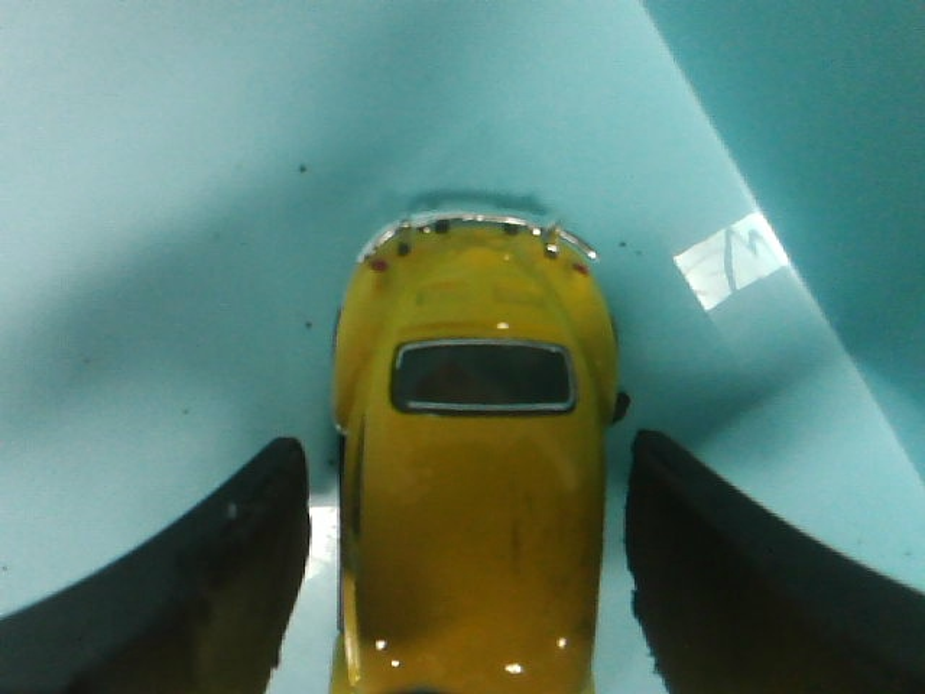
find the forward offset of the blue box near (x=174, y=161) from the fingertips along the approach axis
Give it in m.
0.024 m
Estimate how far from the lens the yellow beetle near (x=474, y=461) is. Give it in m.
0.096 m
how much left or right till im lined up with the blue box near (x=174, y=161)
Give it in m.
left 0.047 m
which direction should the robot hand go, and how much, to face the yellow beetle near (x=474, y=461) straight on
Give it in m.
right 0.002 m and up 0.020 m
